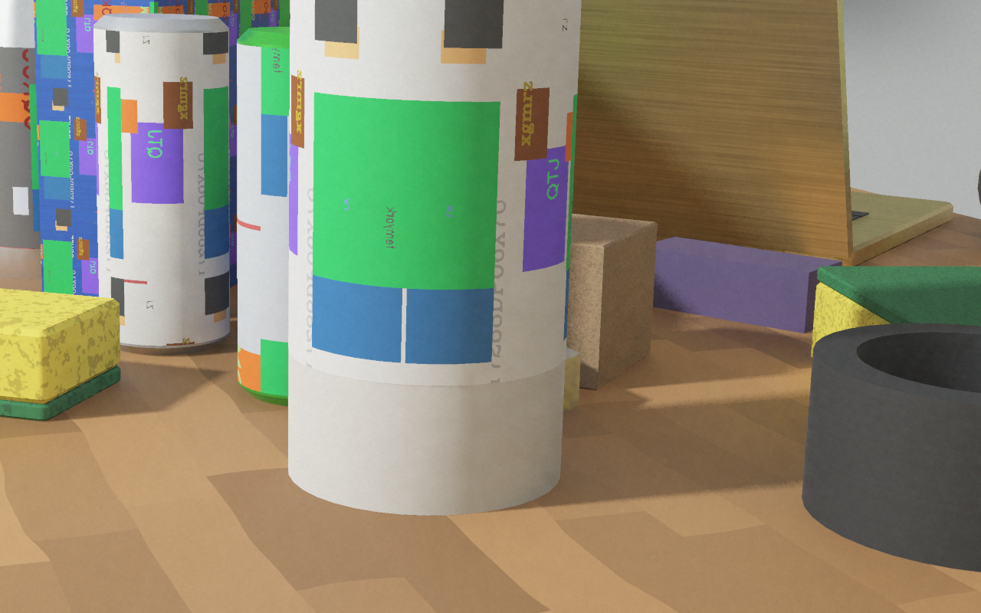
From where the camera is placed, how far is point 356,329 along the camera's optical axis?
18.59 inches

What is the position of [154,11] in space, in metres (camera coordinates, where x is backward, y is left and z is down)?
(-0.674, 0.140, -0.123)

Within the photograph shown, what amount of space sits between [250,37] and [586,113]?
0.365 metres

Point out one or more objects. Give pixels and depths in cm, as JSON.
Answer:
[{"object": "block", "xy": [737, 283], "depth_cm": 74.2}]

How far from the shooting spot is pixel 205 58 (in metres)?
0.631

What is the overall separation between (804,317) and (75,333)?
32.6cm

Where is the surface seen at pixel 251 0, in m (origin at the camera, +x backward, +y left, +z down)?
(-0.777, 0.115, -0.147)

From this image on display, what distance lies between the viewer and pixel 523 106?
1.518 ft

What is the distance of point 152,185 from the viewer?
0.633 metres

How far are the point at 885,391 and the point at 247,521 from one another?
0.613 ft

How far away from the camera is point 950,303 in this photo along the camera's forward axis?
1.992 feet

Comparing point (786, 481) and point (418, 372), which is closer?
point (418, 372)

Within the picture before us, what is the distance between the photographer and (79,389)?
0.580 m

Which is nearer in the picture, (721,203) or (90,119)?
(90,119)

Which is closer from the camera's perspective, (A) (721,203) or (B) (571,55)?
(B) (571,55)

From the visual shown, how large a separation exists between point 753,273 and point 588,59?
201 mm

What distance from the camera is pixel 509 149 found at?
46.3 cm

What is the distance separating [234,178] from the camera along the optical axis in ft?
2.537
